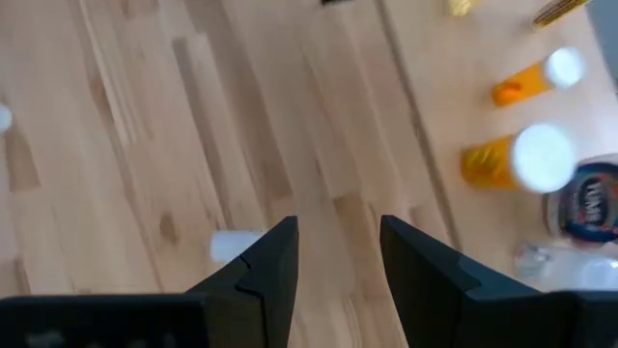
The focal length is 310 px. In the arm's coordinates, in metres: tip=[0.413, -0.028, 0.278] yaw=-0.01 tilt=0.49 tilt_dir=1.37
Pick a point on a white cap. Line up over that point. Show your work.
White cap: pixel (544, 159)
Where the gripper would land: (301, 216)
Gap right in the image ~ 0.147 m
Gap up in the image ~ 0.038 m
Image right, in the arm's axes = (cos(yaw), sin(yaw)) = (cos(-0.01), sin(-0.01)) = (1.000, -0.010)
Image up, in the arm's axes = (-sin(yaw), cos(yaw)) = (0.010, 1.000)
Move = gap right * image right + gap up * image up = 0.147 * (1.000, -0.010) + 0.038 * (0.010, 1.000) = (0.147, 0.037) m
New position = tip + move = (0.413, -0.028) + (0.147, 0.037) = (0.560, 0.009) m
Length of the move = sqrt(0.147**2 + 0.037**2) = 0.152 m
Lined up before the move (within 0.02 m)? 0.152 >= 0.02, so no
